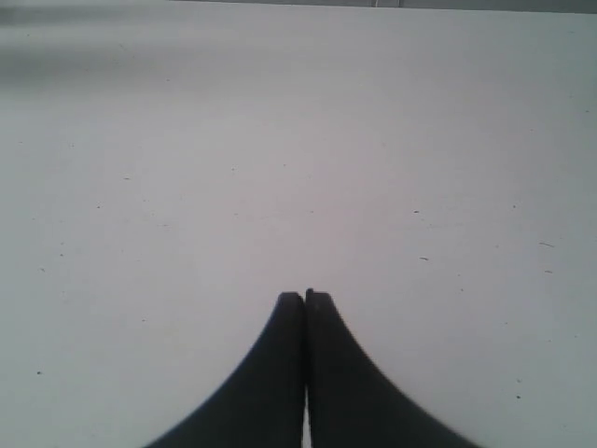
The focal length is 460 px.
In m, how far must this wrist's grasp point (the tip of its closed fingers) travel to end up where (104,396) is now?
0.113

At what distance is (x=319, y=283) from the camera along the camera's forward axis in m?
0.238

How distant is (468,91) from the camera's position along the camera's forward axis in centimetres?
43.7

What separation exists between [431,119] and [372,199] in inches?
5.12

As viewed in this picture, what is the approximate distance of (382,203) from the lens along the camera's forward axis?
0.968 ft

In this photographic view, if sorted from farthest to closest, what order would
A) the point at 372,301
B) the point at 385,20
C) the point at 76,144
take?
the point at 385,20
the point at 76,144
the point at 372,301

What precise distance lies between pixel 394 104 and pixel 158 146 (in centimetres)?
20.6

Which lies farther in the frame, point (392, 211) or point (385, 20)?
point (385, 20)

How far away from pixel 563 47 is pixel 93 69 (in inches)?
20.62

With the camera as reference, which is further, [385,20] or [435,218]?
[385,20]

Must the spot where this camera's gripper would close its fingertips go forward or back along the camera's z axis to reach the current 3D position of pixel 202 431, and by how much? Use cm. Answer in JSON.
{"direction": "back", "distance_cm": 5.8}

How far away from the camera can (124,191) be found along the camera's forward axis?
28.7 cm

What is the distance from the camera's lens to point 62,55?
43.6 cm

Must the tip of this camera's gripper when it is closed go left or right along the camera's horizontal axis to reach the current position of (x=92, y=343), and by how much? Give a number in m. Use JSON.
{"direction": "left", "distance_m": 0.092}

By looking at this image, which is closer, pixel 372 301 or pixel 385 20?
pixel 372 301

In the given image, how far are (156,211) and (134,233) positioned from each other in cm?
2.1

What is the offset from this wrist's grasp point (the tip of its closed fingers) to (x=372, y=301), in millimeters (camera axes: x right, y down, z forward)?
(36, 18, 112)

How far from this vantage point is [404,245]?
0.871ft

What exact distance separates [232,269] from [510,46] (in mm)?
466

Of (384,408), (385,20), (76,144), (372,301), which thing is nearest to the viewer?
(384,408)

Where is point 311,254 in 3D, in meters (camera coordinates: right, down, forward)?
(0.008, 0.028, 0.254)

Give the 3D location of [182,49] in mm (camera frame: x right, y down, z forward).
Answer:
(-116, -155, 466)

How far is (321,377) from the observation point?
7.9cm

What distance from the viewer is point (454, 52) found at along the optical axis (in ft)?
1.688

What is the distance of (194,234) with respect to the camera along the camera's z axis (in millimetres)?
261

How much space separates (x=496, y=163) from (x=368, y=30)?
280mm

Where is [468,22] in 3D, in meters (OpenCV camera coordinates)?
(0.222, -0.233, 0.599)
